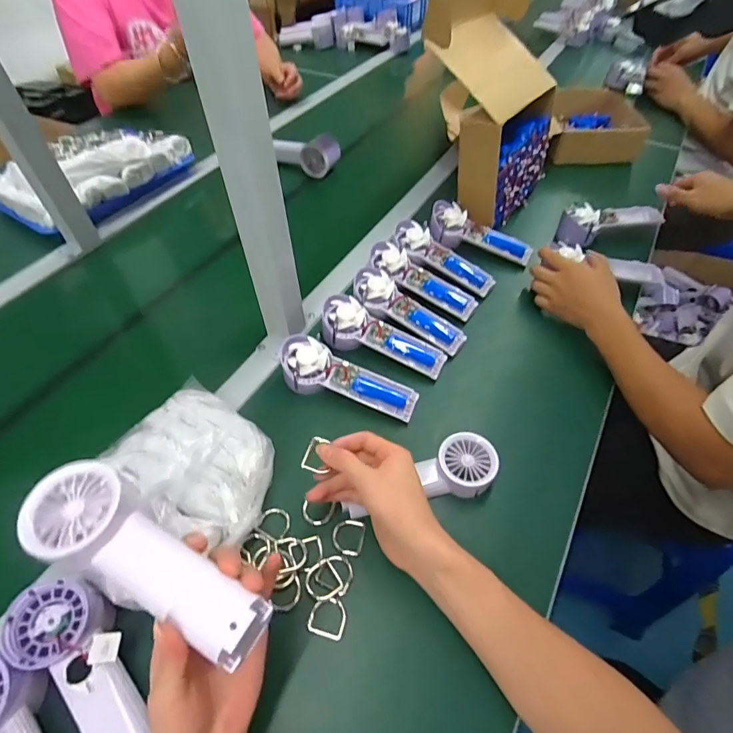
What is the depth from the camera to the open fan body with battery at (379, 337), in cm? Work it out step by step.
Edges: (322, 308), (437, 379)
Real size parallel to the image plane ≈ 18.1 cm
Apparent size = √((437 − 322)² + (379 − 308)²) = 135 px
Focal length ≈ 440 px
Depth = focal length × real size ÷ apparent size = 440 × 18.1 ÷ 135 = 59.0 cm
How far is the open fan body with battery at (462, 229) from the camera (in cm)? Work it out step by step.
Edges: (432, 211), (526, 266)
Real size parallel to the image plane ≈ 18.2 cm
Apparent size = √((526 − 432)² + (266 − 211)²) = 109 px
Depth = focal length × real size ÷ apparent size = 440 × 18.2 ÷ 109 = 73.5 cm
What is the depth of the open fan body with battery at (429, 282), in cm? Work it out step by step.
Edges: (372, 247), (471, 315)
Real size parallel to the image plane ≈ 17.9 cm
Apparent size = √((471 − 372)² + (315 − 247)²) = 120 px
Depth = focal length × real size ÷ apparent size = 440 × 17.9 ÷ 120 = 65.6 cm
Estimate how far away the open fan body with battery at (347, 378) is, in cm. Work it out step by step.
Edges: (280, 352), (411, 417)
Real size parallel to the image plane ≈ 18.3 cm
Apparent size = √((411 − 280)² + (417 − 352)²) = 146 px
Depth = focal length × real size ÷ apparent size = 440 × 18.3 ÷ 146 = 55.2 cm
